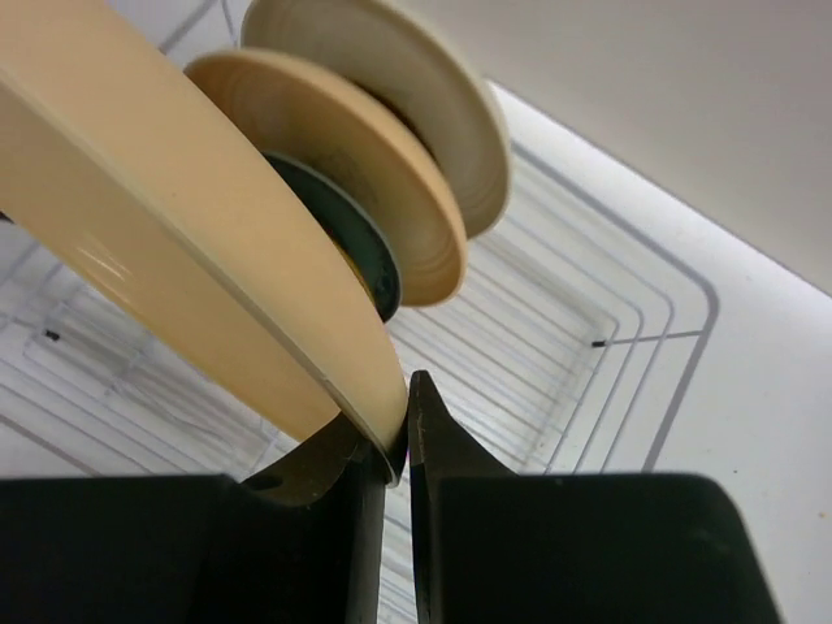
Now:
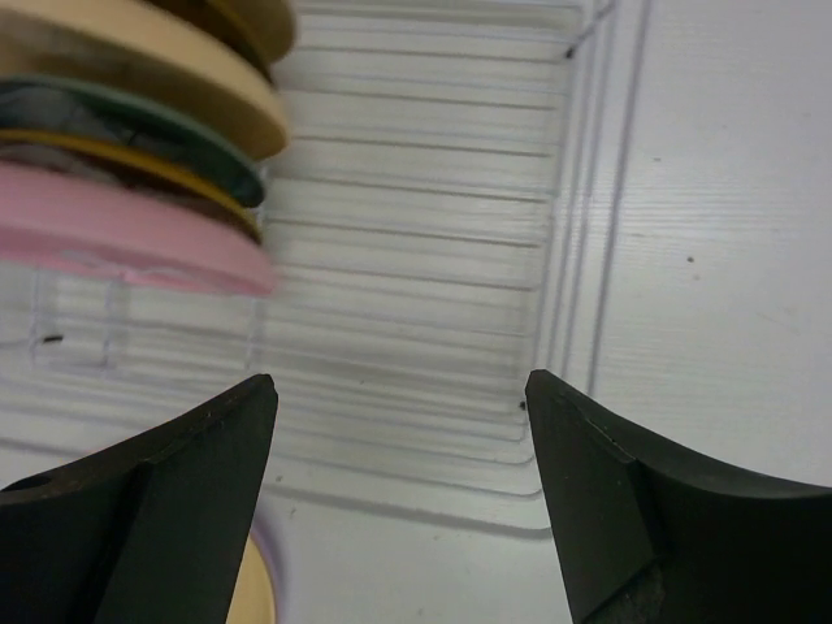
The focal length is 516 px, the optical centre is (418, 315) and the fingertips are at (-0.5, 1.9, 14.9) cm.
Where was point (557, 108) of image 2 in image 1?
[576, 375]
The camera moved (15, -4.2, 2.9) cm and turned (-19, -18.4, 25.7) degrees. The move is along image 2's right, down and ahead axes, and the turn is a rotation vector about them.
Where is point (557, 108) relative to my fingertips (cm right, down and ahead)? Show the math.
Same point in image 1: (576, 375)
Lens distortion: small
Corrected for the turn = (576, 375) rotated by (19, 18.4, -25.7) degrees = (764, 66)
Disparity in x = 764 - 557 = 207 px
Pixels from centre = 764 - 418 = 346 px
Depth = (focal length × move right - pixels from centre × move ahead) / disparity = (516 × 15 - 346 × 2.9) / 207 = (7740 - 1003.4) / 207 = 6736.6 / 207 = 32.5 cm
Right of the camera = (x - centre x) × depth / focal length = (557 - 418) × 32.5 / 516 = 8.8 cm
Down from the camera = (y - centre y) × depth / focal length = (108 - 315) × 32.5 / 516 = -13.0 cm
Offset = (right, down, depth) - fingertips = (8.8, -13.0, 32.5) - (-0.5, 1.9, 14.9) = (9.3, -14.9, 17.6) cm
Between the fingers? no
